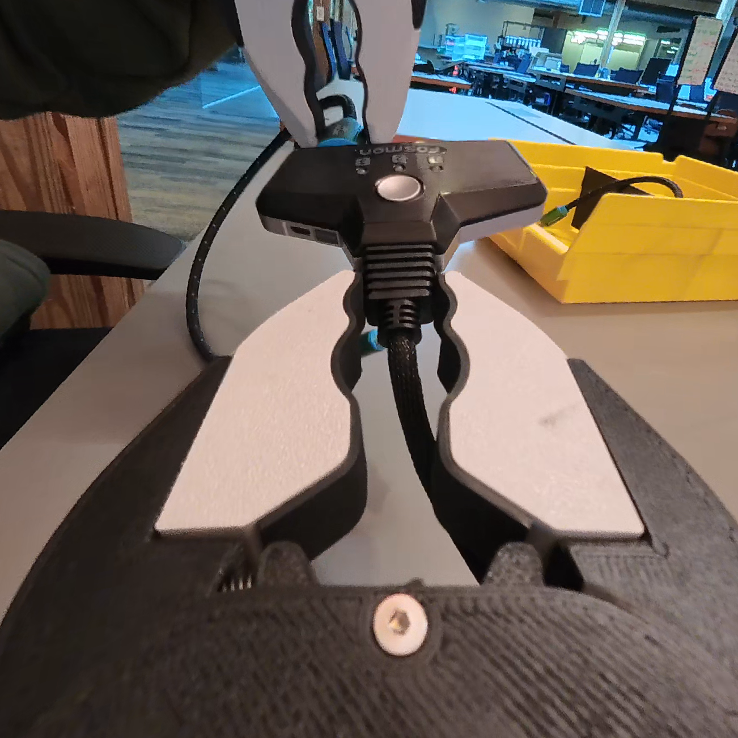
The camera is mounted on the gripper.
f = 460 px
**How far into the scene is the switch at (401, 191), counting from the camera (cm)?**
14.3 centimeters

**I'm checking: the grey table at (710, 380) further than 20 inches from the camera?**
nope

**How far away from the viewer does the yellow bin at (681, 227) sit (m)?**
0.345 meters

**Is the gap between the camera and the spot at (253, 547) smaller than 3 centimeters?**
nope

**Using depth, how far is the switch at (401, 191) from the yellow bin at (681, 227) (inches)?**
12.8 inches

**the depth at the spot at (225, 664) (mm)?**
53 millimeters

